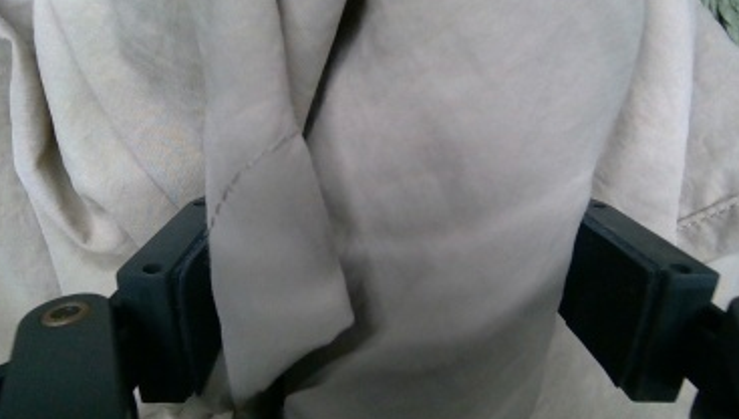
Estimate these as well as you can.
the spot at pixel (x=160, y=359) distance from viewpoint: 7.0 cm
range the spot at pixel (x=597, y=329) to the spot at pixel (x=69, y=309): 9.1 cm
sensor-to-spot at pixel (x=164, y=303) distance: 6.8 cm
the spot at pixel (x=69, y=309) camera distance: 6.8 cm
